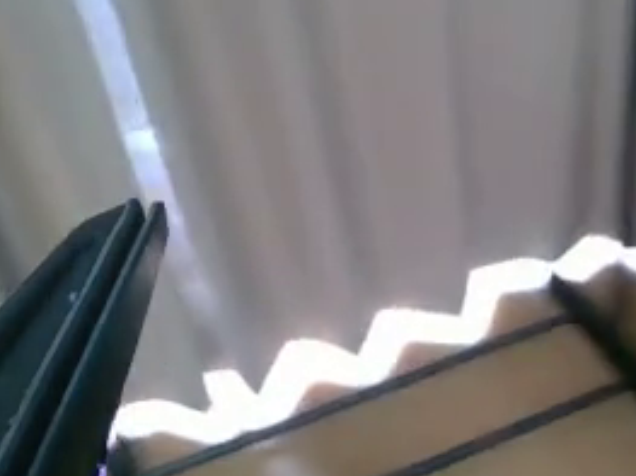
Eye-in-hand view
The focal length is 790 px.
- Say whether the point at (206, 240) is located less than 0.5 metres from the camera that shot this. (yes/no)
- no
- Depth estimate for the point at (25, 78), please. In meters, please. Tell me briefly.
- The point at (25, 78) sits 0.910 metres from the camera.
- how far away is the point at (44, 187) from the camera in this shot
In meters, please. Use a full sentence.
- Seen from the camera, the point at (44, 187) lies at a depth of 1.006 metres.
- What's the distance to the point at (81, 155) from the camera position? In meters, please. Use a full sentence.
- The camera sees the point at (81, 155) at a depth of 0.968 metres.
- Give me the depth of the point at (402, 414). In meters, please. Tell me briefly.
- The depth of the point at (402, 414) is 1.163 metres.
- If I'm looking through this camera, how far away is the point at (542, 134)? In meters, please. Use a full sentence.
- The picture puts the point at (542, 134) at a depth of 1.151 metres.
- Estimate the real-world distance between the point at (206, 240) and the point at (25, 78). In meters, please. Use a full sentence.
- The point at (206, 240) and the point at (25, 78) are 0.294 metres apart.
